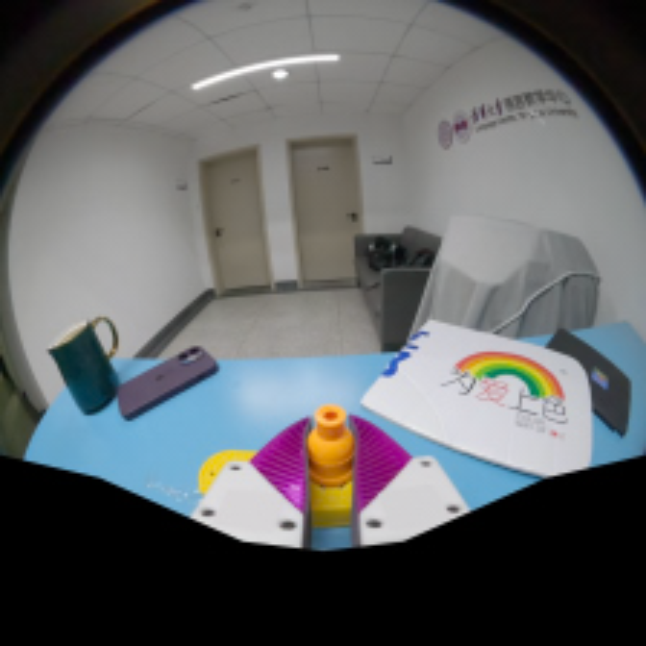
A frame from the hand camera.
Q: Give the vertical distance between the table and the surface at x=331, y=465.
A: 6.4 cm
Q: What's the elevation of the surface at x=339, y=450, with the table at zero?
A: 7.7 cm
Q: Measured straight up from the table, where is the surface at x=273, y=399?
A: 0.0 cm
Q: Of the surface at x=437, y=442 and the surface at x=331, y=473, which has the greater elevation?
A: The surface at x=331, y=473
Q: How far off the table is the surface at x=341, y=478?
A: 4.6 cm
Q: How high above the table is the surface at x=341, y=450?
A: 7.6 cm
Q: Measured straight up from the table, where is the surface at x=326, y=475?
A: 4.9 cm
